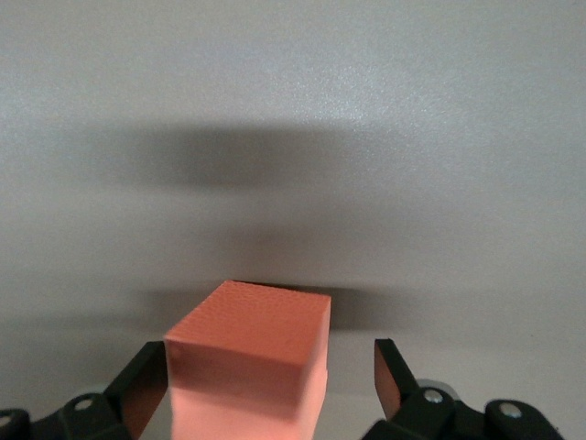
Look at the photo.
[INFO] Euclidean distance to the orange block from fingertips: 0.035 meters
